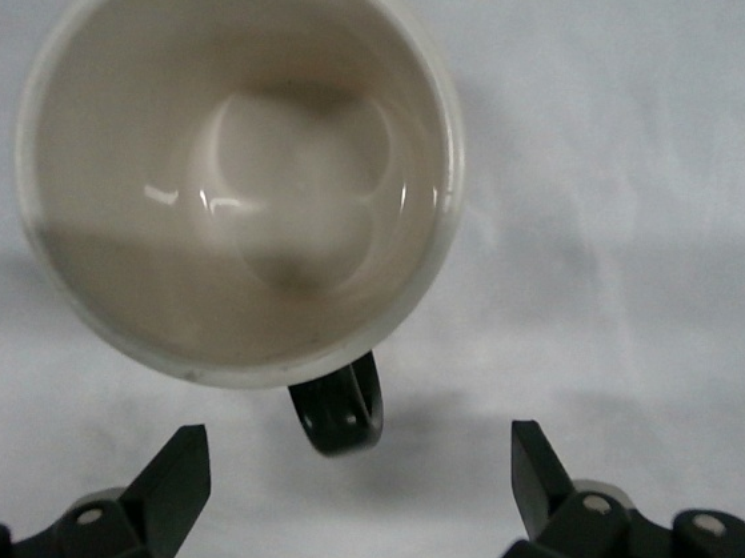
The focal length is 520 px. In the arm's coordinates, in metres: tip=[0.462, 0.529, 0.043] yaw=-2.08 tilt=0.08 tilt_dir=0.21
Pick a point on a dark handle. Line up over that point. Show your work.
Dark handle: pixel (339, 408)
Where the gripper would land: (369, 399)
Offset right in the image: about -0.001 m
Offset up in the image: about 0.022 m
Image right, in the arm's axes = (cos(yaw), sin(yaw)) = (cos(-2.08), sin(-2.08)) = (-0.487, -0.873)
Image up, in the arm's axes = (-sin(yaw), cos(yaw)) = (0.873, -0.487)
Move = offset right * image right + offset up * image up = -0.001 * (-0.487, -0.873) + 0.022 * (0.873, -0.487) = (0.020, -0.010) m
Target = tip + move = (0.462, 0.529) + (0.020, -0.010) = (0.482, 0.519) m
Length of the move = sqrt(0.020^2 + (-0.010)^2) = 0.022 m
Lined up before moving (within 0.02 m)? 0.022 >= 0.02, so no
